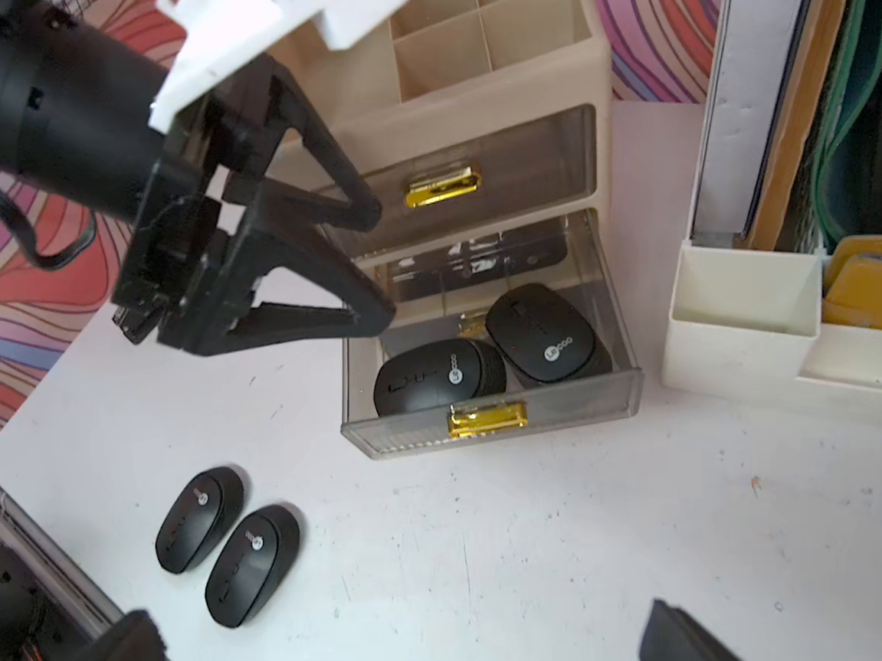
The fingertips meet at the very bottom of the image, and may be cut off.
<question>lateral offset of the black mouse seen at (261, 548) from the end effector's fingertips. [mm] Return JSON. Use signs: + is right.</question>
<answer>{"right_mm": -129}</answer>
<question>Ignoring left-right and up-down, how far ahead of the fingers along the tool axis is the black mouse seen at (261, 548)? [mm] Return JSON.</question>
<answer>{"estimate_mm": 261}</answer>
